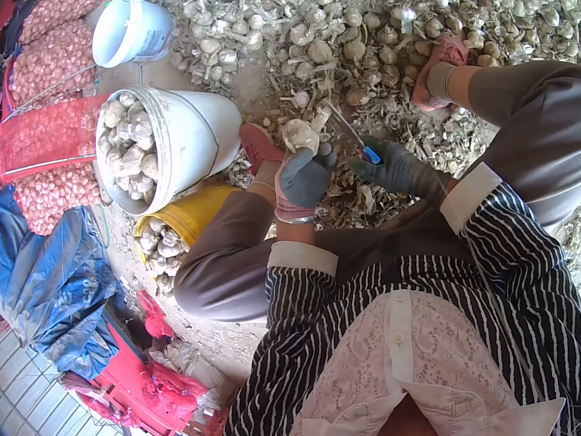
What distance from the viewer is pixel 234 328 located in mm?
1205

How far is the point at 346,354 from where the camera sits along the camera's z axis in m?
0.221

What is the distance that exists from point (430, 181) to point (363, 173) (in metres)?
0.101

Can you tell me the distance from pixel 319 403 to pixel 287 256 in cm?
23.9

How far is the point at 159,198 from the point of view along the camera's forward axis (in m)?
0.477

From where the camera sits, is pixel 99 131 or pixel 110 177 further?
pixel 110 177

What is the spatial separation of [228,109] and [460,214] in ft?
2.055

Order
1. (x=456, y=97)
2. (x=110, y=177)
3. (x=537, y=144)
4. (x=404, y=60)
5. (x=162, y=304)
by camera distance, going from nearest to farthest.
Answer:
(x=537, y=144)
(x=456, y=97)
(x=404, y=60)
(x=110, y=177)
(x=162, y=304)

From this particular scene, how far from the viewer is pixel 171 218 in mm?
544

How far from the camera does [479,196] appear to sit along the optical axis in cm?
25.1

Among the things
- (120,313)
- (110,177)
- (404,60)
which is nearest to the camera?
(404,60)

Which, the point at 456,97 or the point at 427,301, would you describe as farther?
the point at 456,97

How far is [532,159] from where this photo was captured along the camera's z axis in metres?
0.194

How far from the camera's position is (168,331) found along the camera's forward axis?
4.760ft

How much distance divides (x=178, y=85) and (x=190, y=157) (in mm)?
467

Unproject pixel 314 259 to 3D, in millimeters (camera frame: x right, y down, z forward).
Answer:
(38, 67, 398)

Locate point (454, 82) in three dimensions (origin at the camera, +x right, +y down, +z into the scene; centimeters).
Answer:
(31.0, -26.6, 35.0)

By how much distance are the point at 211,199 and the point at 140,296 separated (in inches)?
49.47

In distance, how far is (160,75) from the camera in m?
0.763

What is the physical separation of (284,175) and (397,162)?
6.68 inches

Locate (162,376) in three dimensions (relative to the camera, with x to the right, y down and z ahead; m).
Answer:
(-0.904, 1.056, 1.264)

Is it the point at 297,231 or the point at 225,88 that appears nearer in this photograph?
the point at 297,231

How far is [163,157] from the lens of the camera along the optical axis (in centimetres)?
43.4
